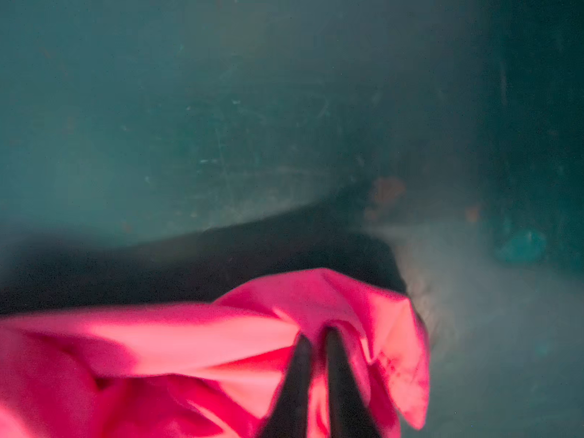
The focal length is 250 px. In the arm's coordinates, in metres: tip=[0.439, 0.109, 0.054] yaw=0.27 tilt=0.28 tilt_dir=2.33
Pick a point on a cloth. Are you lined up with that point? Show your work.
Cloth: pixel (173, 370)
Where the gripper would land: (309, 349)
Gap right in the image ≈ -0.066 m
Gap up in the image ≈ -0.023 m
Image right, in the arm's axes = (cos(yaw), sin(yaw)) = (cos(0.27), sin(0.27)) = (0.964, 0.267)
Image up, in the arm's axes = (-sin(yaw), cos(yaw)) = (-0.267, 0.964)
Move = gap right × image right + gap up × image up = -0.066 × (0.964, 0.267) + (-0.023) × (-0.267, 0.964) = (-0.057, -0.040) m
Target = tip + move = (0.439, 0.109) + (-0.057, -0.040) = (0.382, 0.069) m
Distance to move = √((-0.057)² + (-0.040)²) = 0.070 m
Lined up (within 0.02 m)? 0.070 ≥ 0.02, so no
